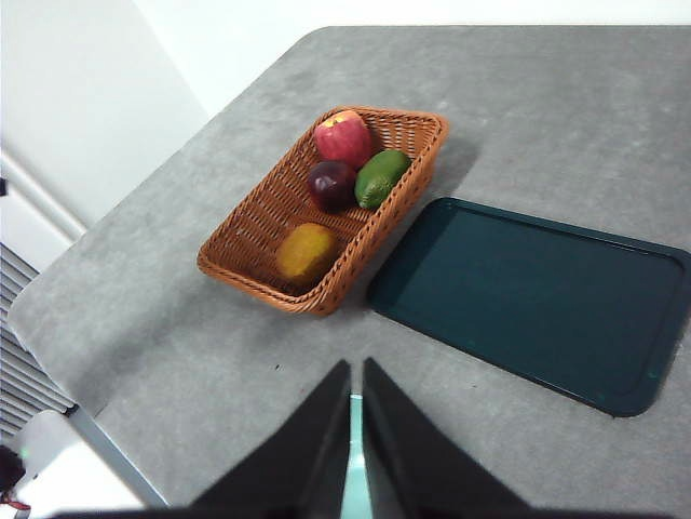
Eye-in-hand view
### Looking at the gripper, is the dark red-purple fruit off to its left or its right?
Left.

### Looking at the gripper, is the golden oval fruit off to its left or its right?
Left.

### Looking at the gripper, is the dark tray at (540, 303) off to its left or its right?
Right.

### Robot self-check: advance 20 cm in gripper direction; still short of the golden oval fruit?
Yes.

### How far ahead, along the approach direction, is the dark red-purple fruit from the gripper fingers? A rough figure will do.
44 cm.

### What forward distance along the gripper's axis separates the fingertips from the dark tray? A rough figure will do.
28 cm.

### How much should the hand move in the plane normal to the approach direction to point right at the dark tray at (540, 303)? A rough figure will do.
Right by 16 cm, down by 12 cm.

